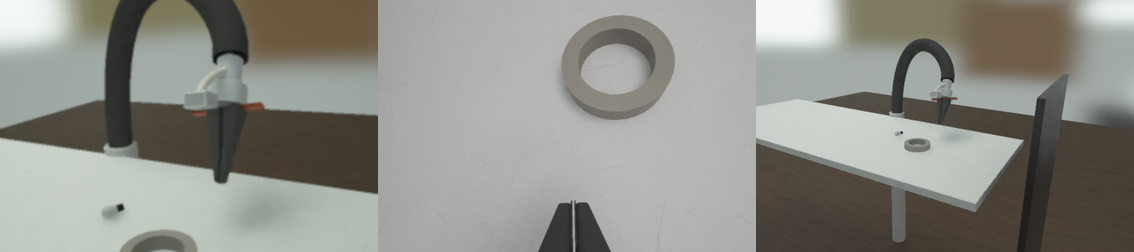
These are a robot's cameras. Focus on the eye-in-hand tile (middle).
- What is the current distance between the fingertips and the roll of tape in cm?
- 18.7 cm
